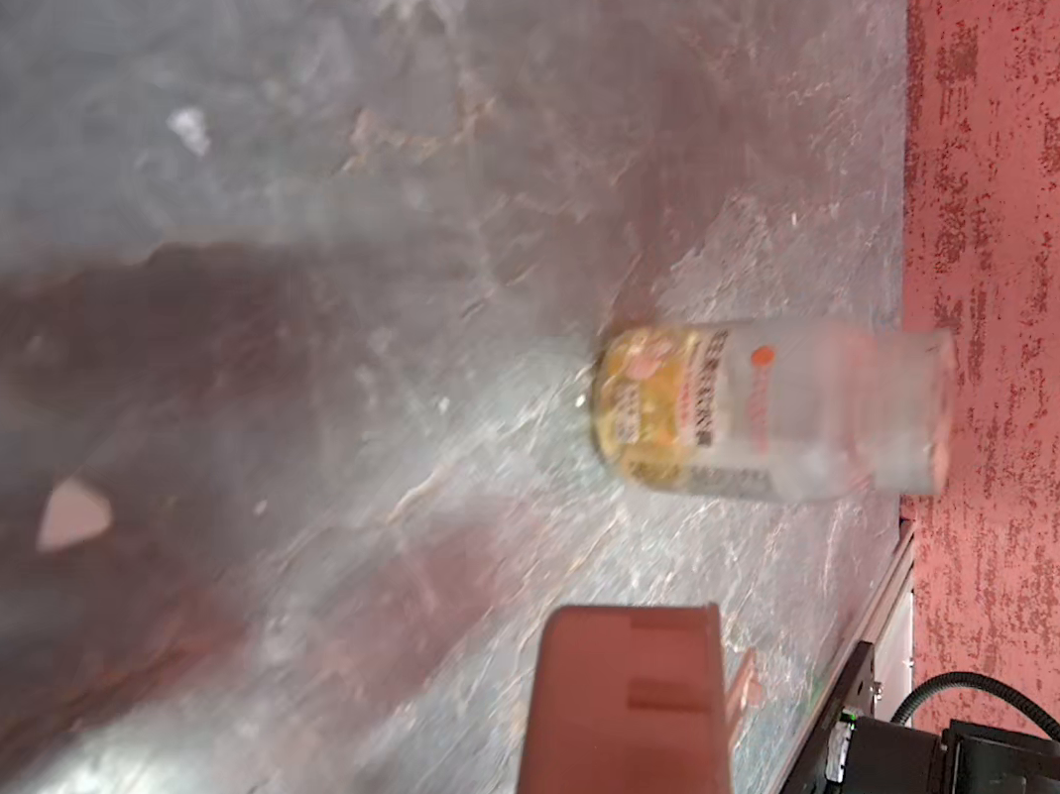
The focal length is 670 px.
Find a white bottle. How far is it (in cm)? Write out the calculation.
Location: (753, 409)
Edges: (594, 411), (951, 411)
Size in pixels = 951 − 594 = 357 px
Real size ≈ 9.7 cm
Depth = focal length × real size ÷ size in pixels = 670 × 9.7 ÷ 357 = 18.2 cm
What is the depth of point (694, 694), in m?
0.08
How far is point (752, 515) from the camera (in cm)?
32.2
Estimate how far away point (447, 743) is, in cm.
16.3
